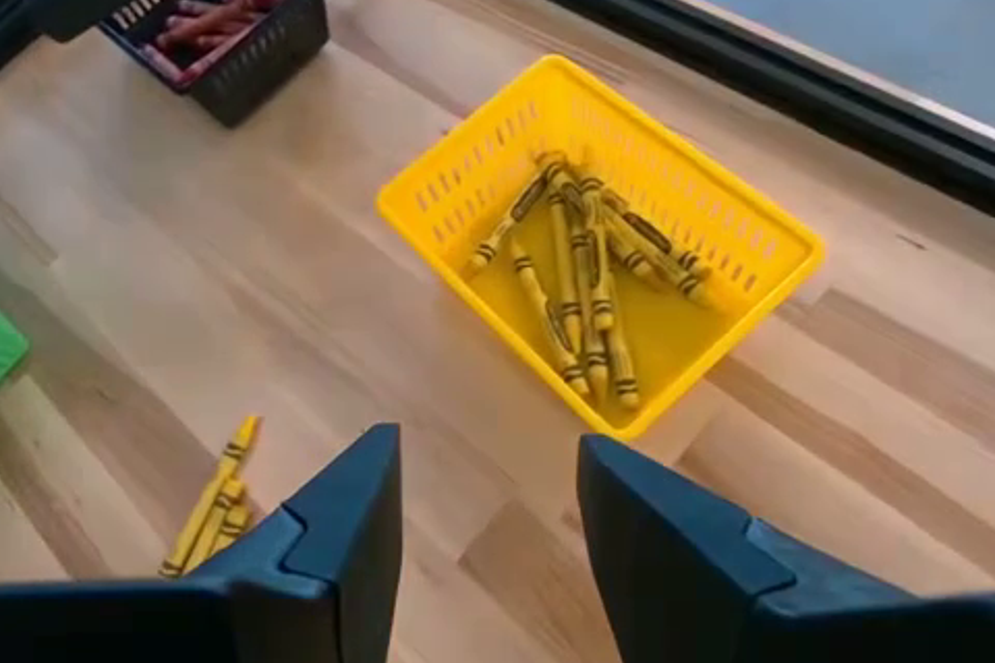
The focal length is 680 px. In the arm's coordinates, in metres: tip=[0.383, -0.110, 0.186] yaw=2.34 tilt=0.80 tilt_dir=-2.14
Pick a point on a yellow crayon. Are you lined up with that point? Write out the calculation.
Yellow crayon: pixel (521, 262)
Going straight down, the gripper lands at: (575, 569)
Gap right in the image ≈ -0.014 m
Gap up in the image ≈ 0.141 m
Image right, in the arm's axes = (cos(yaw), sin(yaw)) = (cos(2.34), sin(2.34)) = (-0.696, 0.718)
Image up, in the arm's axes = (-sin(yaw), cos(yaw)) = (-0.718, -0.696)
Move = gap right · image right + gap up · image up = -0.014 · (-0.696, 0.718) + 0.141 · (-0.718, -0.696) = (-0.091, -0.108) m
Target = tip + move = (0.383, -0.110) + (-0.091, -0.108) = (0.292, -0.218) m
Distance to move = √((-0.091)² + (-0.108)²) = 0.141 m
Lined up (within 0.02 m)? 0.141 ≥ 0.02, so no
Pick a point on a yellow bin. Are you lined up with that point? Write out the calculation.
Yellow bin: pixel (558, 112)
Going straight down, the gripper lands at: (575, 569)
Gap right in the image ≈ 0.011 m, after correcting for the viewing angle (in raw pixels, the point is left of the landing spot)
Gap up in the image ≈ 0.207 m
Image right, in the arm's axes = (cos(yaw), sin(yaw)) = (cos(2.34), sin(2.34)) = (-0.696, 0.718)
Image up, in the arm's axes = (-sin(yaw), cos(yaw)) = (-0.718, -0.696)
Move = gap right · image right + gap up · image up = 0.011 · (-0.696, 0.718) + 0.207 · (-0.718, -0.696) = (-0.156, -0.136) m
Target = tip + move = (0.383, -0.110) + (-0.156, -0.136) = (0.227, -0.246) m
Distance to move = √((-0.156)² + (-0.136)²) = 0.207 m
Lined up (within 0.02 m)? 0.207 ≥ 0.02, so no
